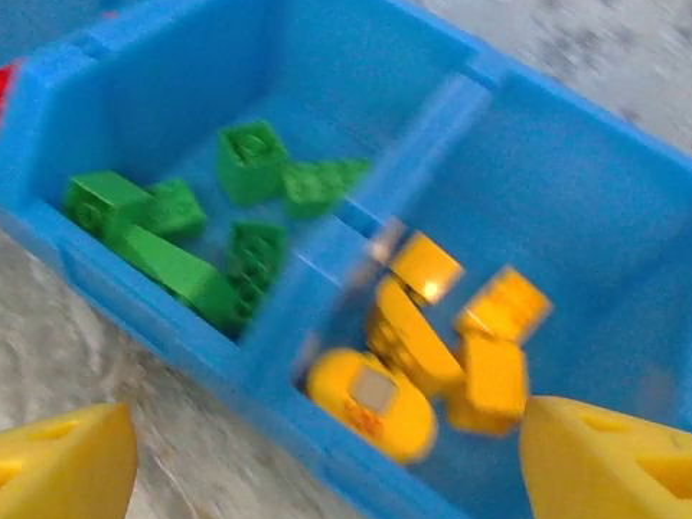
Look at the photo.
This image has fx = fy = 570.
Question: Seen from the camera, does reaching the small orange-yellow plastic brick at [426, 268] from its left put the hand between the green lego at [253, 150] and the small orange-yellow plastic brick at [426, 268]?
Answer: yes

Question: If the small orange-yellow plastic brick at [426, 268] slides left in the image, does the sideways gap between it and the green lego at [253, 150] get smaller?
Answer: yes

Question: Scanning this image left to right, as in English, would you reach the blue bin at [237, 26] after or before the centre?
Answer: before

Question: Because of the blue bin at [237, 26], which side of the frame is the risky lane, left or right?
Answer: left

